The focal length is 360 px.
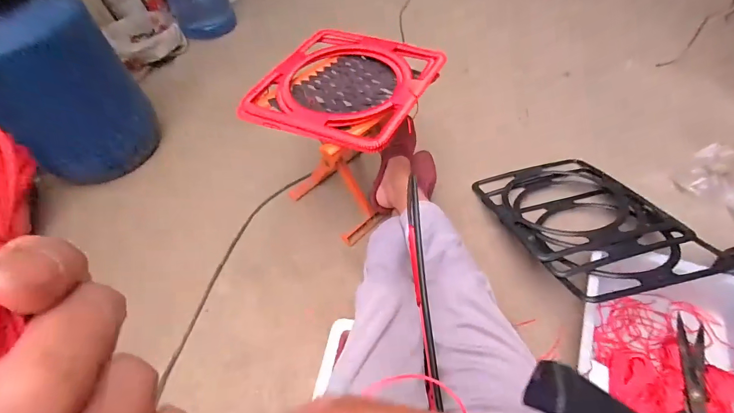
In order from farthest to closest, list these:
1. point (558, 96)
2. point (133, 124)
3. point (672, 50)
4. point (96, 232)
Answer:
point (672, 50), point (558, 96), point (133, 124), point (96, 232)

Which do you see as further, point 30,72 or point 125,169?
point 125,169

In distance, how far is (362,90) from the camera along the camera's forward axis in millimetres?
778

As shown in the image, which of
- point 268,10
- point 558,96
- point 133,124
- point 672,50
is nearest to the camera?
point 133,124

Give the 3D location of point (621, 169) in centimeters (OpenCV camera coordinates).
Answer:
(74.0, -10.8, 105.0)

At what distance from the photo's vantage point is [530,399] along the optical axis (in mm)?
224

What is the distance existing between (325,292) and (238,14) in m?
1.520

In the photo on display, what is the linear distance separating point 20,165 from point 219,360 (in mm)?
761

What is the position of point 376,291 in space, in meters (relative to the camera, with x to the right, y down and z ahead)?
(0.013, 0.117, 0.496)

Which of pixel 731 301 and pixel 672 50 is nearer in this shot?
pixel 731 301

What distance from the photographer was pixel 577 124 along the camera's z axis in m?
1.135

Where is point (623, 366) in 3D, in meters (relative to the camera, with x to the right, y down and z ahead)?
(0.479, 0.299, 0.674)

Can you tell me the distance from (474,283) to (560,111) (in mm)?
926

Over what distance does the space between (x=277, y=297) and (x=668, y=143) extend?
111.5cm

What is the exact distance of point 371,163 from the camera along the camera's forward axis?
1.087m

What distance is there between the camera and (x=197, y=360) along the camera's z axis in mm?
763

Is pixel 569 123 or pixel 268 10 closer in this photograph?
pixel 569 123

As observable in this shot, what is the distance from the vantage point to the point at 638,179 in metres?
1.022

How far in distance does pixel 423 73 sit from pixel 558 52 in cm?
84.3

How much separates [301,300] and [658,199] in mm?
989

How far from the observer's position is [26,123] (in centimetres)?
84.5

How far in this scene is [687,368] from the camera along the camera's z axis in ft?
2.158

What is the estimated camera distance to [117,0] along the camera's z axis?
64.81 inches
